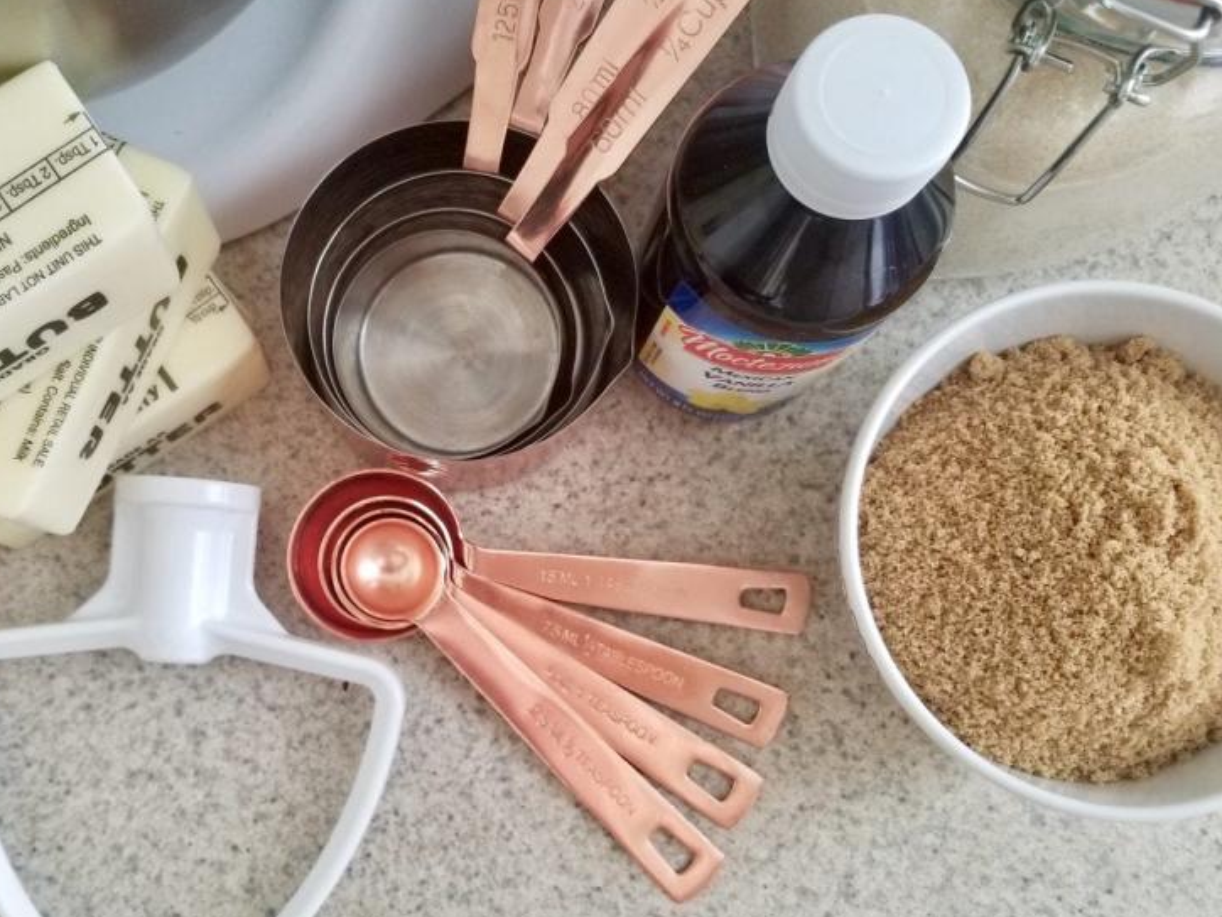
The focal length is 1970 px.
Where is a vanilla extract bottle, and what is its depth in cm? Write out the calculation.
Pixel: (800, 215)
Endpoints: (672, 401), (929, 29)
Span in the image = √((929 − 672)² + (401 − 29)²) = 452 px
Actual span ≈ 9.8 cm
Distance = focal length × actual span / span in the image = 1970 × 9.8 / 452 = 42.7 cm
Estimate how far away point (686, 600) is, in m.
0.503
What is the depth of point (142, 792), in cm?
50.6
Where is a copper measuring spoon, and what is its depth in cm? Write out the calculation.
Pixel: (598, 571)
Endpoints: (314, 497), (804, 622)
Span in the image = √((804 − 314)² + (622 − 497)²) = 506 px
Actual span ≈ 12.9 cm
Distance = focal length × actual span / span in the image = 1970 × 12.9 / 506 = 50.2 cm
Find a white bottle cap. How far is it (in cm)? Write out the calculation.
Pixel: (868, 117)
Endpoints: (797, 198), (939, 34)
Span in the image = √((939 − 797)² + (198 − 34)²) = 217 px
Actual span ≈ 4.3 cm
Distance = focal length × actual span / span in the image = 1970 × 4.3 / 217 = 39.0 cm
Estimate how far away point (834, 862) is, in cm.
50.2
